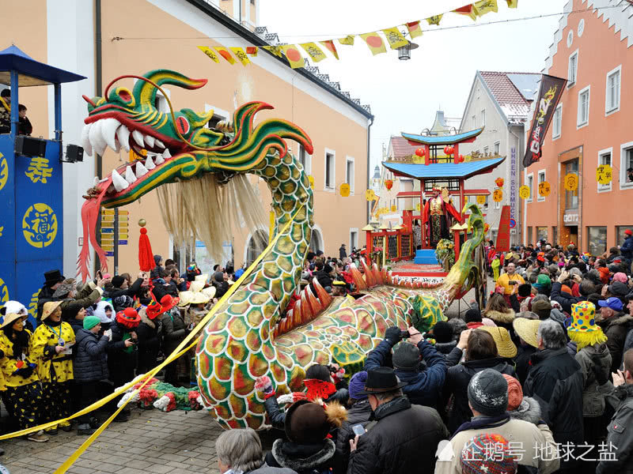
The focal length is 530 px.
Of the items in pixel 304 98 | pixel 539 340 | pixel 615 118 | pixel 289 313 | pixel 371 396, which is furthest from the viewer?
pixel 304 98

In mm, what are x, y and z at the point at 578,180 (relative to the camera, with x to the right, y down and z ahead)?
(7693, -1664, 15531)

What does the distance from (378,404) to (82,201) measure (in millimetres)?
8112

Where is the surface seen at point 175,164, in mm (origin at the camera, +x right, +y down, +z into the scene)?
(-1029, -528, 3848)

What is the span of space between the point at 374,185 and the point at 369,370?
38114 mm

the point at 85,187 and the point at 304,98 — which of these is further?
the point at 304,98

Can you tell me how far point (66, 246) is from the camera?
8.99 metres

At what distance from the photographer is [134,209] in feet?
33.9

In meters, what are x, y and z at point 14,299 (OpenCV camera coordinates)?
(-3.86, 0.81, 6.76)

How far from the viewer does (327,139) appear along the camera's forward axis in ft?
66.4

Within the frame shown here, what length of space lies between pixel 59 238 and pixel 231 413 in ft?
15.7

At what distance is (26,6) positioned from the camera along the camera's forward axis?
28.7ft

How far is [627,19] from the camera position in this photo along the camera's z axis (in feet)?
45.9

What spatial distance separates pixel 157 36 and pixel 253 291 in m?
8.81

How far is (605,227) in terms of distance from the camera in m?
15.5

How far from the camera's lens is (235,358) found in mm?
3826

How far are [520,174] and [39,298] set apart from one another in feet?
72.3

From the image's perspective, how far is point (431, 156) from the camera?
14.5 meters

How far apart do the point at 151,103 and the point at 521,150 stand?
22.9 meters

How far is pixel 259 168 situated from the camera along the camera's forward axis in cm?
442

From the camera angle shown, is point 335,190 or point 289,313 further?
point 335,190

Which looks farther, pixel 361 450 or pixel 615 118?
pixel 615 118

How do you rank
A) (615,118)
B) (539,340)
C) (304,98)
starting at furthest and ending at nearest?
(304,98), (615,118), (539,340)
